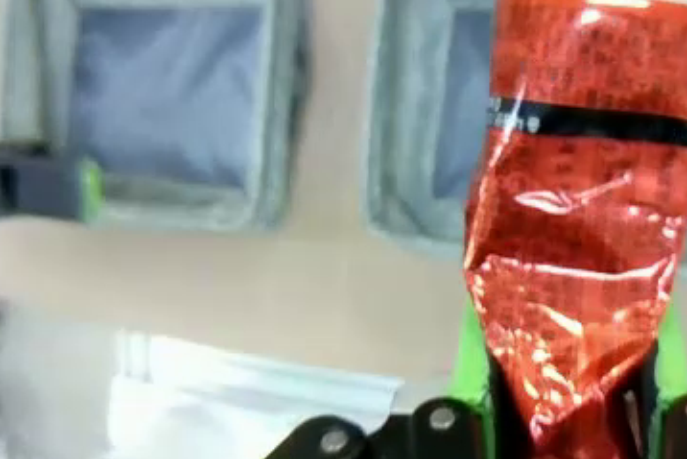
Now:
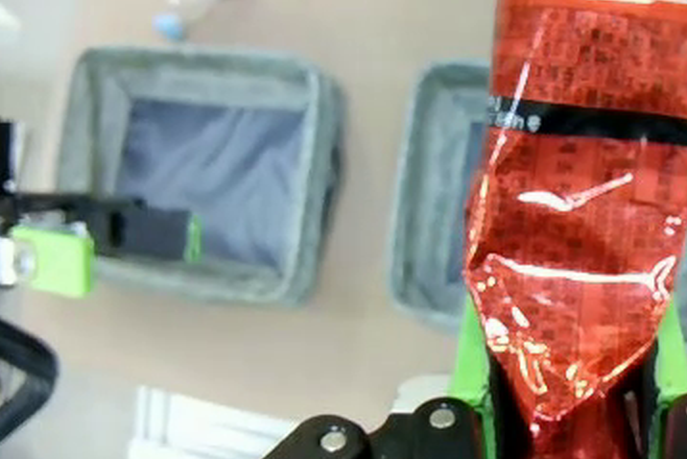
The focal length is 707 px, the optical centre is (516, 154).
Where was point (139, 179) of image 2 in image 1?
[92, 98]
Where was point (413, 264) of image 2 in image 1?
[393, 177]
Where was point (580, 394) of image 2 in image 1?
moved
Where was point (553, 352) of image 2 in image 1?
moved
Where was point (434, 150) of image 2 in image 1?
[412, 44]
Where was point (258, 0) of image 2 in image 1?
out of view
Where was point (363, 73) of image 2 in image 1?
out of view
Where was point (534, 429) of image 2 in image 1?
moved
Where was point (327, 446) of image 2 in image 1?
on the gripper
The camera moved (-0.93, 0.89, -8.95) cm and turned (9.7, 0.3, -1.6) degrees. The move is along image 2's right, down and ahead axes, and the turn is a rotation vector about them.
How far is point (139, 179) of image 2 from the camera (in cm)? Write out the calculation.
Match in image 1: (92, 98)
Lens distortion: too large to triangulate
Depth by eye ≈ 68.1 cm
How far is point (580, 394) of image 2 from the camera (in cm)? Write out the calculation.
Match in image 1: it moved, so can't triangulate
Depth by eye ≈ 13.0 cm
